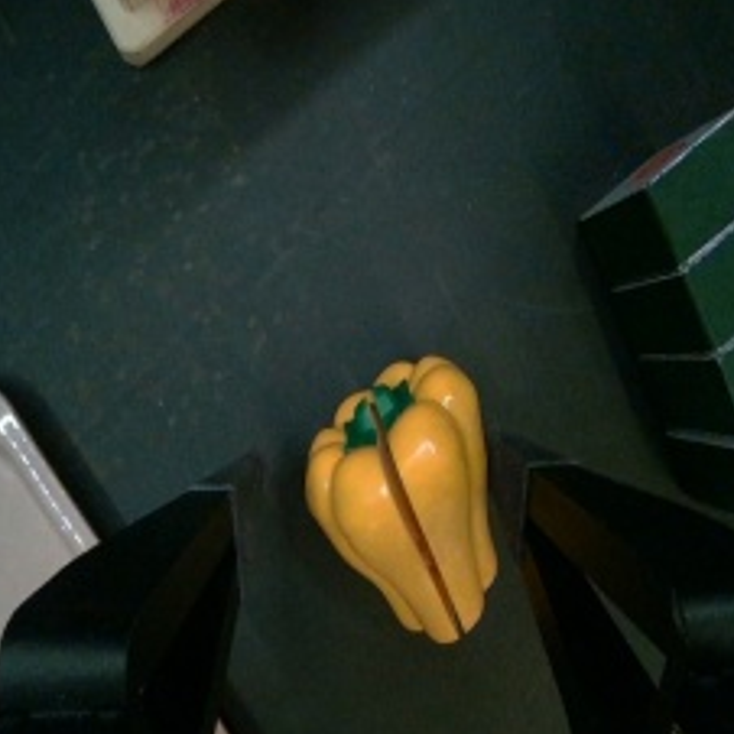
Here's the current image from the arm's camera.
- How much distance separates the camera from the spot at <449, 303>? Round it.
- The depth is 18 cm.
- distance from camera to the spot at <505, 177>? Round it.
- Close to 18 cm.
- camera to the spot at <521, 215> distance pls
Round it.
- Approximately 18 cm.
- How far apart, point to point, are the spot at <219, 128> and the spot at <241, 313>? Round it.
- Straight line: 5 cm.
